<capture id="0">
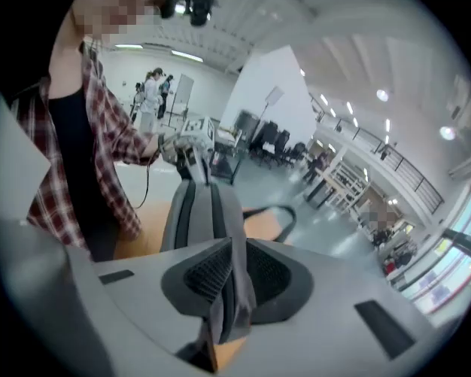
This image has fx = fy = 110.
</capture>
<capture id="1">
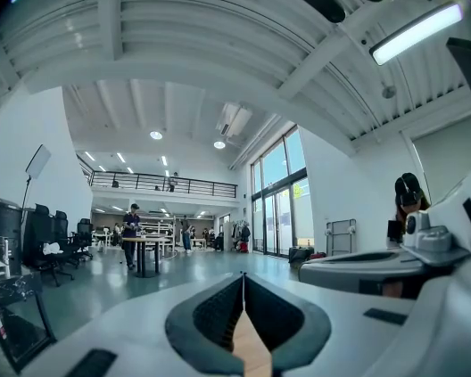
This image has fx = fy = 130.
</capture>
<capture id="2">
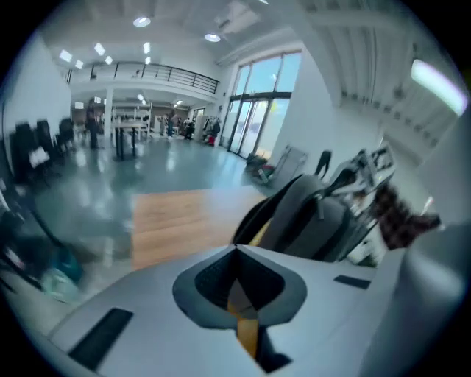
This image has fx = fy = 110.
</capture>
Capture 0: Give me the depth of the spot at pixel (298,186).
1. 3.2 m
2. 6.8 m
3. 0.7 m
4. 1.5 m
1
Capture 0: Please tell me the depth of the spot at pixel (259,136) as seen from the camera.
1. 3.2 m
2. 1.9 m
1
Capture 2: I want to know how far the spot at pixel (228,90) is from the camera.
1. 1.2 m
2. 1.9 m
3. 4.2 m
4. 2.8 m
3
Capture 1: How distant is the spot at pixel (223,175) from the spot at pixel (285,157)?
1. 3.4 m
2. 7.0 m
1
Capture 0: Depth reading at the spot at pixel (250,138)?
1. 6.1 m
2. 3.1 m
2
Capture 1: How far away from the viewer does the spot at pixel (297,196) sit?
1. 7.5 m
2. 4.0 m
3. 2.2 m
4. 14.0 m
2
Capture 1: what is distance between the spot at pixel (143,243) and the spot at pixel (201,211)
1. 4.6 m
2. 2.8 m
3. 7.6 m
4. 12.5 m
1
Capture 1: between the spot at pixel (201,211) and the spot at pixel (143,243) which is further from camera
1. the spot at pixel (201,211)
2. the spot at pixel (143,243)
1
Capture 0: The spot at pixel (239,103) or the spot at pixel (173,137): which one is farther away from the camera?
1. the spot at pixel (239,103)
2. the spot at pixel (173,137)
1
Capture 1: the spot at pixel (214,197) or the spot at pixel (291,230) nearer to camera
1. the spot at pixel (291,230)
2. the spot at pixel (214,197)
1
